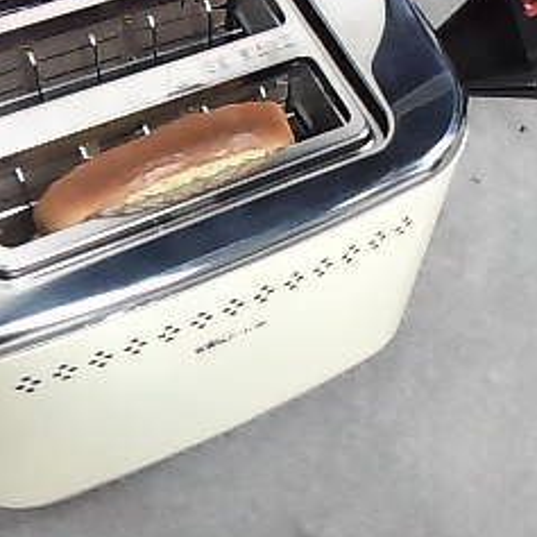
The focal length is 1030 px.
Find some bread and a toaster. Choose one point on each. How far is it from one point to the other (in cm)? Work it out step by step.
Bread: at (202, 150), depth ≈ 35.9 cm
Toaster: at (55, 361), depth ≈ 35.9 cm
Offset across the image ≈ 9.0 cm
Depth offset = 35.9 − 35.9 = 0.0 cm
Distance = √(offset across the image² + depth offset²) = √(9.0² + 0.0²) = 9.0 cm
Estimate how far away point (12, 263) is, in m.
0.341
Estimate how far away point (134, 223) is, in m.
0.352
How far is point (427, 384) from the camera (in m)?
0.560
